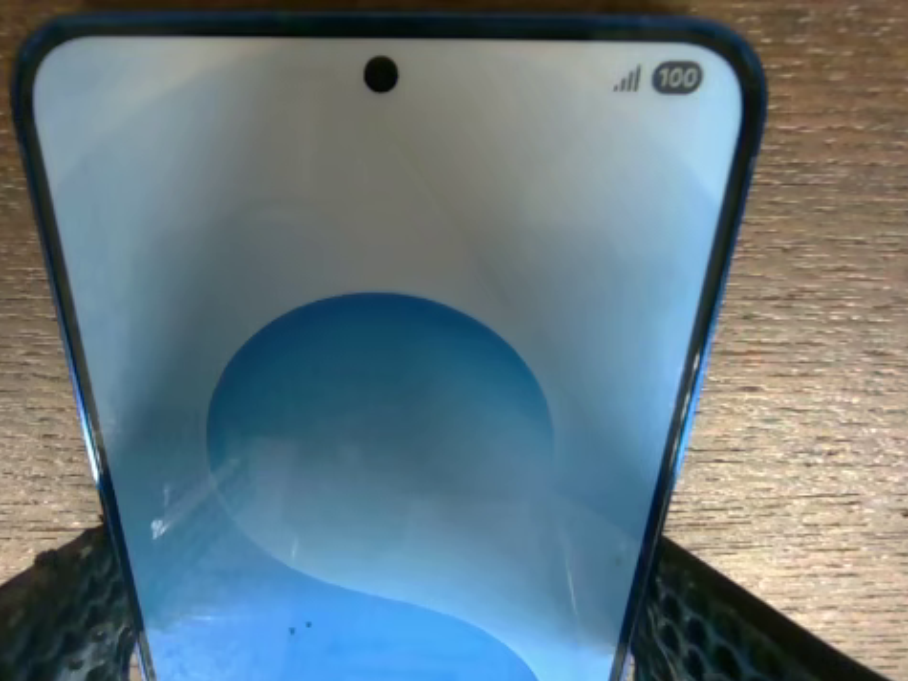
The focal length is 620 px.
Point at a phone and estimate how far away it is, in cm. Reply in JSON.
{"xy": [381, 247], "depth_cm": 6.9}
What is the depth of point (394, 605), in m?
0.090
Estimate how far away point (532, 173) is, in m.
0.065
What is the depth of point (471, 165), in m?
0.065
